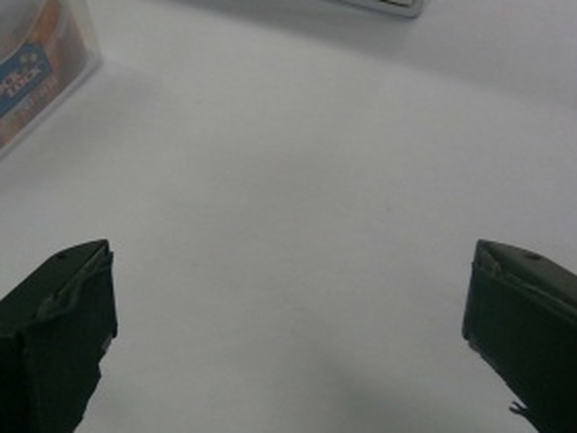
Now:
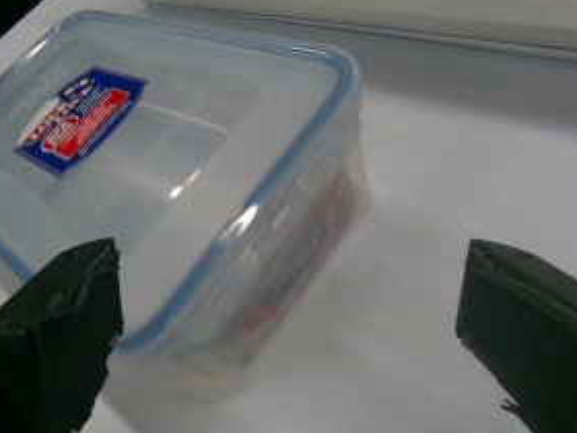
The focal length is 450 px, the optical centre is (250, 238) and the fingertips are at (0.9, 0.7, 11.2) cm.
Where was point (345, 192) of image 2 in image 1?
[69, 31]
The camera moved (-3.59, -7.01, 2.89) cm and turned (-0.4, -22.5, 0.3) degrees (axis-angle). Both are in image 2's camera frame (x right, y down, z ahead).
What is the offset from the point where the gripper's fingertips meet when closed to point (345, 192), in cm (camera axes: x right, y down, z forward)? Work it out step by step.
Same point in image 1: (69, 31)
Lens distortion: small
Without the rotation = (69, 31) rotated by (0.4, 22.5, -0.3) degrees = (253, 43)
Disparity in y = 43 - 192 = -149 px
Pixels from centre = 43 - 238 = -195 px
Depth = (focal length * move down - pixels from centre * move ahead) / disparity = (450 * (-7.01) - (-195) * 2.89) / (-149) = (-3154.5 - (-563.55)) / (-149) = -2590.95 / (-149) = 17.4 cm
Right of the camera = (x - centre x) * depth / focal length = (345 - 250) * 17.4 / 450 = 3.7 cm
Down from the camera = (y - centre y) * depth / focal length = (192 - 238) * 17.4 / 450 = -1.8 cm
From the fingertips = (right, down, depth) - fingertips = (3.7, -1.8, 17.4) - (0.9, 0.7, 11.2) = (2.8, -2.5, 6.2) cm
Is that point where the fingertips would close? no
